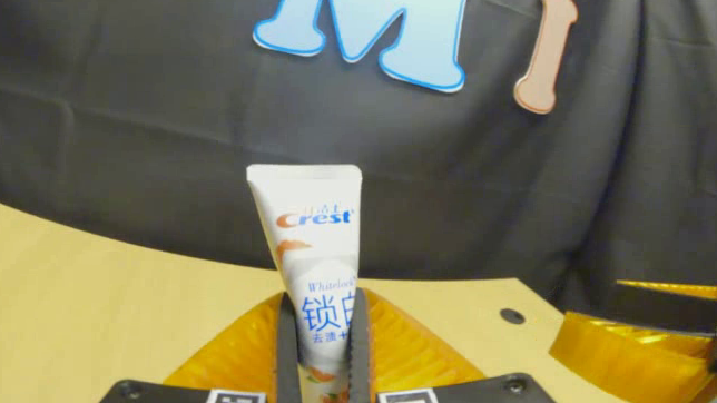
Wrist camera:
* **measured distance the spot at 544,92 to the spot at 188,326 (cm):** 91.5
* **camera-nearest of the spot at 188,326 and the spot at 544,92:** spot at 188,326
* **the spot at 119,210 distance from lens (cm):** 62.0
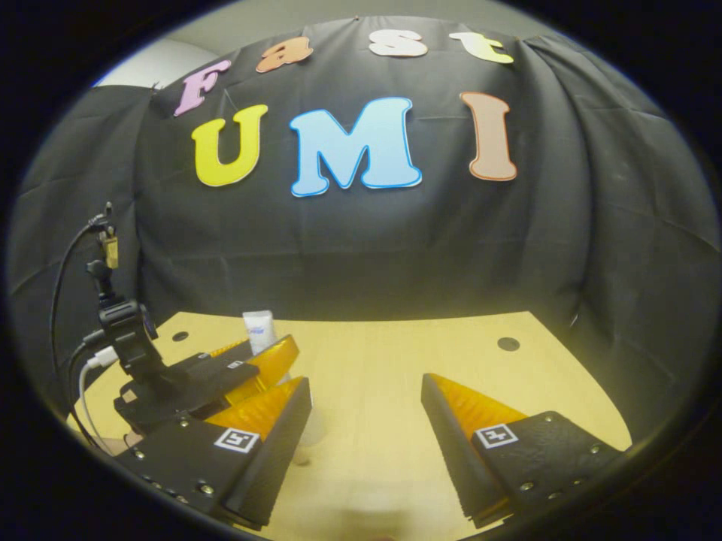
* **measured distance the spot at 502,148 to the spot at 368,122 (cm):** 35.5
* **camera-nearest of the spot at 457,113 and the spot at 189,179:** spot at 457,113
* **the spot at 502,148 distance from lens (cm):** 45.6
